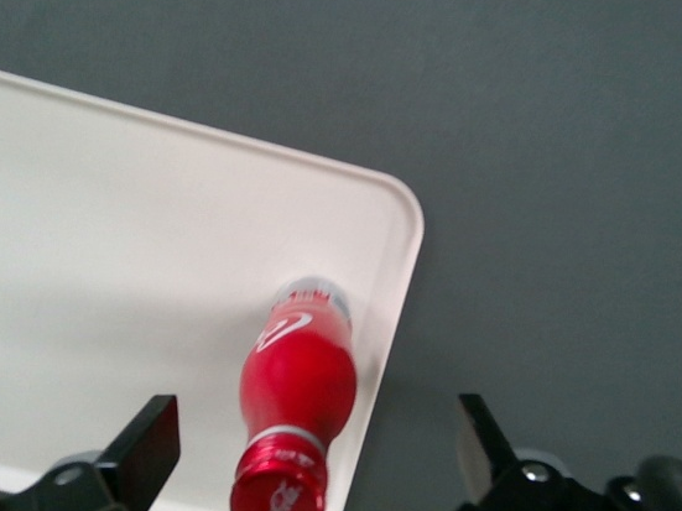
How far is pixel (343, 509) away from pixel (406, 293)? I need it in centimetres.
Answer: 14.6 centimetres.
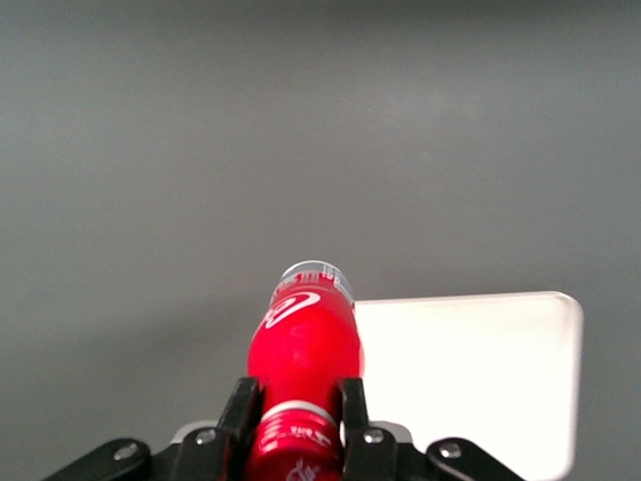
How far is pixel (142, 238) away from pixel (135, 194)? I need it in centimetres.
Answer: 5.0 centimetres.
